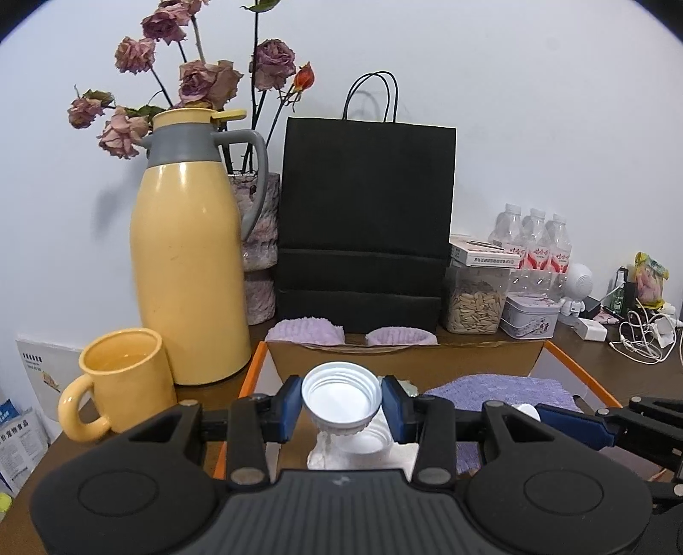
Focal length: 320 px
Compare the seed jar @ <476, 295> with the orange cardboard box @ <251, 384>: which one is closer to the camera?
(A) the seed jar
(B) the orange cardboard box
B
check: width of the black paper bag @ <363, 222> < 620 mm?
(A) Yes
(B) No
A
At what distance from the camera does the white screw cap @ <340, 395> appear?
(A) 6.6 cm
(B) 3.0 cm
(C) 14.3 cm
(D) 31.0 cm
C
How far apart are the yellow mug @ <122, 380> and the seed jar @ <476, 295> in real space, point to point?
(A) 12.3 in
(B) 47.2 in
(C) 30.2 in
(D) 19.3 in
D
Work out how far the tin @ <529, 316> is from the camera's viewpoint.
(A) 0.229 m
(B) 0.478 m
B
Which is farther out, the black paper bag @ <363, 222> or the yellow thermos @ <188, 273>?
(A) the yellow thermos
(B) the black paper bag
B
